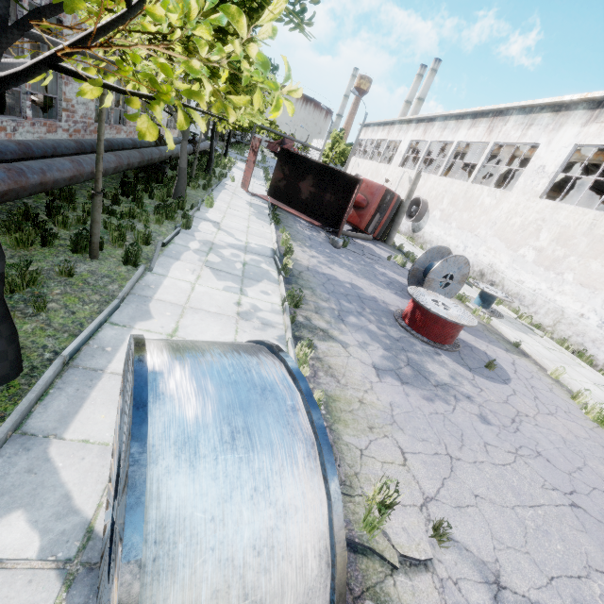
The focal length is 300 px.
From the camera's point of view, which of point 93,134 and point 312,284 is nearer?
point 312,284

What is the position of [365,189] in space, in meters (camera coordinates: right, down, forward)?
(3.84, -6.80, 18.22)

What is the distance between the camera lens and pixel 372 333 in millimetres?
7539

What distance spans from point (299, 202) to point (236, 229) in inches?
332

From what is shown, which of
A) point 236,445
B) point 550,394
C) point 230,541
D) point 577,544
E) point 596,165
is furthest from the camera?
point 596,165

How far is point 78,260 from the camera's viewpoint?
5.83 m

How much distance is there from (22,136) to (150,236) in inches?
269

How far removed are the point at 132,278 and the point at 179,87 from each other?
3.42 meters

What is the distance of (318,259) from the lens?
11.6 m

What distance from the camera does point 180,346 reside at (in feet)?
5.87

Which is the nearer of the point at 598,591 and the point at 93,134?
the point at 598,591

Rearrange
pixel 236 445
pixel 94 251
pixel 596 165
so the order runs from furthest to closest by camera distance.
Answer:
pixel 596 165, pixel 94 251, pixel 236 445

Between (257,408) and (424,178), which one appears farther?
(424,178)

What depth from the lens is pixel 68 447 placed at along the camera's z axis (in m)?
2.92

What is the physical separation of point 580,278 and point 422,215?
44.1 ft

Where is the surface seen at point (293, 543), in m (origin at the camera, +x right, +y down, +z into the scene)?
(-0.03, 1.02, 1.27)

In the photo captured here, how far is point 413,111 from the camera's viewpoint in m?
75.9

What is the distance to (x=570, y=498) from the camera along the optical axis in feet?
15.8

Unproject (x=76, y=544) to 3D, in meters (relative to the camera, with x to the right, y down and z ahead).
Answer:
(-1.77, 1.90, 2.37)

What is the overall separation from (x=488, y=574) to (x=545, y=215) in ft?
55.8

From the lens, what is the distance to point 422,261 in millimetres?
11297

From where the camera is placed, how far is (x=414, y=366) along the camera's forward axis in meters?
6.82

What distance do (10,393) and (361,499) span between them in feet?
13.3
